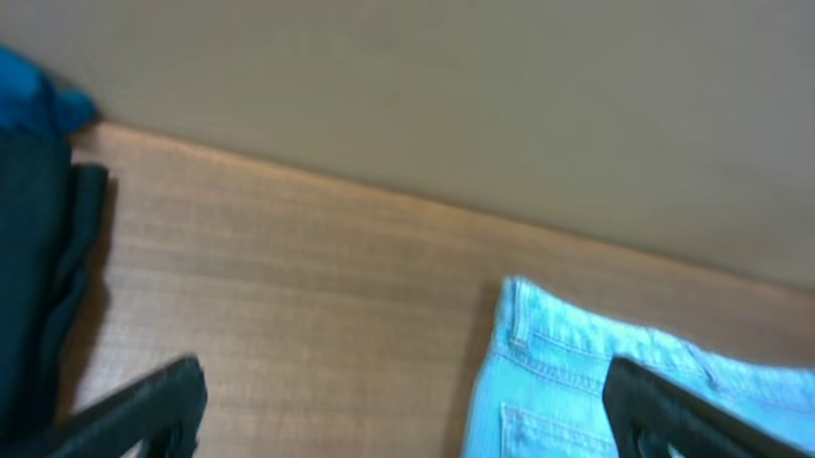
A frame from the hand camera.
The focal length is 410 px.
Which way should the end effector shift to line up with the denim shorts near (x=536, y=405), left or right?

Right

Tool tip moves 5 cm along its heading. Still short of the denim shorts afterwards? Yes or no?

Yes

